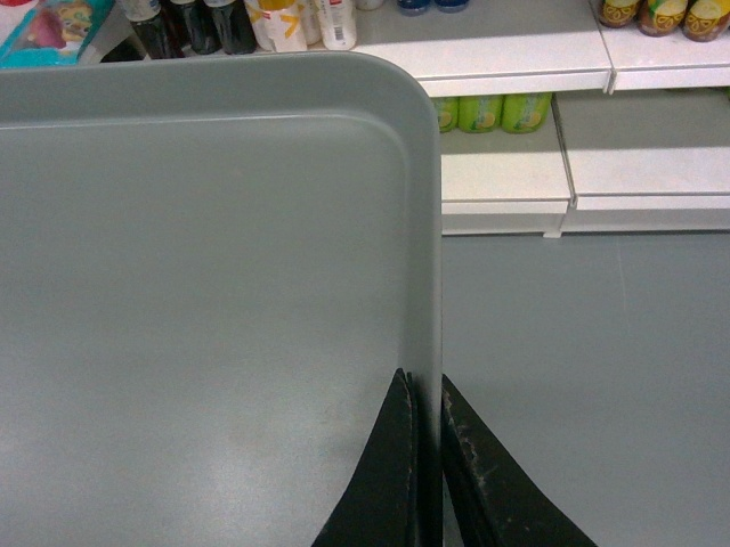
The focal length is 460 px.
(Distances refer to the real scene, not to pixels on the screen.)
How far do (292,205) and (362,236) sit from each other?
0.075ft

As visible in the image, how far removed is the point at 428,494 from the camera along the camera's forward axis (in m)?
0.085

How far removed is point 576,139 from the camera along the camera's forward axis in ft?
3.356

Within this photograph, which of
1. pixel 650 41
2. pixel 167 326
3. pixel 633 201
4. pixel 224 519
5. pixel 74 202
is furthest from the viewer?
pixel 633 201

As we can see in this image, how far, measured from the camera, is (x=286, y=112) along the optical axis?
0.143 metres

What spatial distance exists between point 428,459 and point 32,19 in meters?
1.136

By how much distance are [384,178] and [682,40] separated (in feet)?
3.049

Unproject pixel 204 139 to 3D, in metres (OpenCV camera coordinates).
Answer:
(-0.053, -0.045, 0.143)

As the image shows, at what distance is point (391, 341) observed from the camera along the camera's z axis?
10.7cm

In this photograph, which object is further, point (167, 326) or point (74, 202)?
point (74, 202)

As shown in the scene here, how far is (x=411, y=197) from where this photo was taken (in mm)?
127

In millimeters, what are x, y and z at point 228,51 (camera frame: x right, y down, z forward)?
(-278, -446, 883)

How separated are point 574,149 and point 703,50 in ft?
0.925

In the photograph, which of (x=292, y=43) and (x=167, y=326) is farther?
(x=292, y=43)

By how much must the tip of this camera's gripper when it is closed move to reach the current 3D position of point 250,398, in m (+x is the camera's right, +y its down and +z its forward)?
(-0.037, 0.004, 0.003)

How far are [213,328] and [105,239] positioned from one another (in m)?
0.046

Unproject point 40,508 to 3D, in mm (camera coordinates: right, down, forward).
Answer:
(-74, 51, 102)

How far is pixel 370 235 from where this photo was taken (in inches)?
4.75

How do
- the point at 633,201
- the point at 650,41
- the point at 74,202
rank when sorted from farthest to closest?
the point at 633,201
the point at 650,41
the point at 74,202

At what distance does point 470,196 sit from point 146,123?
2.913 feet

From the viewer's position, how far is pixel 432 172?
0.121 m

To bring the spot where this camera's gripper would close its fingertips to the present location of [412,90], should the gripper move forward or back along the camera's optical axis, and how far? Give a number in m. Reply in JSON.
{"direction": "forward", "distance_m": 0.028}

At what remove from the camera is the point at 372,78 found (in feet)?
0.452

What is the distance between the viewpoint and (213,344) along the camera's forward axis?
11.0 cm

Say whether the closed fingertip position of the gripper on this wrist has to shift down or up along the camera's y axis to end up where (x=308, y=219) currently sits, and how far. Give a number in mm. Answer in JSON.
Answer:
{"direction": "up", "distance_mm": 40}

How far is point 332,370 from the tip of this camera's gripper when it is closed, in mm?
19

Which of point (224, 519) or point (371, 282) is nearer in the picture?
point (224, 519)
